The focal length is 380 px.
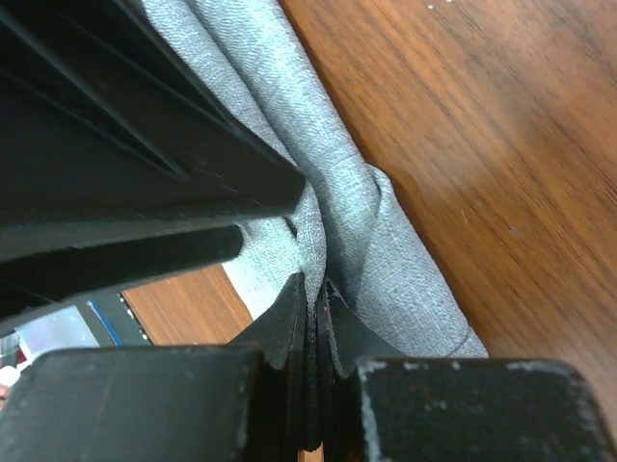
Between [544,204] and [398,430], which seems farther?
[544,204]

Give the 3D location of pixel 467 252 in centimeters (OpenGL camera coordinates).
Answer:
(5.0, -0.5, -12.5)

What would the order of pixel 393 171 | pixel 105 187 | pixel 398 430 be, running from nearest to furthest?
pixel 398 430 < pixel 105 187 < pixel 393 171

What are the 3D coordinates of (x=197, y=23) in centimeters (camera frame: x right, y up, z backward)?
(-4.4, 7.8, -13.7)

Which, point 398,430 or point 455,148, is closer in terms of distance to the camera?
point 398,430

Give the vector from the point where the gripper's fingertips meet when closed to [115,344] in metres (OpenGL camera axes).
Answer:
(-0.197, -0.088, -0.221)

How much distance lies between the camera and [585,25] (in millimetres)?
88

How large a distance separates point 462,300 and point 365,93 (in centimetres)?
7.9

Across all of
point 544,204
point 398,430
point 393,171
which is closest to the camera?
point 398,430

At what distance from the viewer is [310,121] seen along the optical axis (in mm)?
132

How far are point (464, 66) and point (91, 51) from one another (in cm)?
9.6

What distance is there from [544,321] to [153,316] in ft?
0.90

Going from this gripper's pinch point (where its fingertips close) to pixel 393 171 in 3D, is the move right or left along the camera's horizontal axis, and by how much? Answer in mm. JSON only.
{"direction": "right", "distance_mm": 28}

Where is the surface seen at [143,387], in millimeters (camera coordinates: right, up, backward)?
(-15, -13, -32)

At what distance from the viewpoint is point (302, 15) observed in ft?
0.43

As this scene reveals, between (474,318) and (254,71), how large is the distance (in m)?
0.12

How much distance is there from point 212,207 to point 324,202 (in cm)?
5.2

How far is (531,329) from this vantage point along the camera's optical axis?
0.12m

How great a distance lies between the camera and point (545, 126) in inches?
3.92

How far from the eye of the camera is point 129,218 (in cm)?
7.8

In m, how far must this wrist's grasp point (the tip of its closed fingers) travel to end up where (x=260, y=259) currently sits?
0.02

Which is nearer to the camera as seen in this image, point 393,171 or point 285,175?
point 285,175

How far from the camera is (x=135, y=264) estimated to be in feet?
0.42

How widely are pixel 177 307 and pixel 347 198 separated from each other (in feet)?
0.62

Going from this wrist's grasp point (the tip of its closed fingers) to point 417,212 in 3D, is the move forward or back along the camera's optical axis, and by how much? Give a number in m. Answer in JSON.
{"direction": "back", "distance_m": 0.019}

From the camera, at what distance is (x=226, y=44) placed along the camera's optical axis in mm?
140

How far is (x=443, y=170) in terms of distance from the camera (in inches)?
4.73
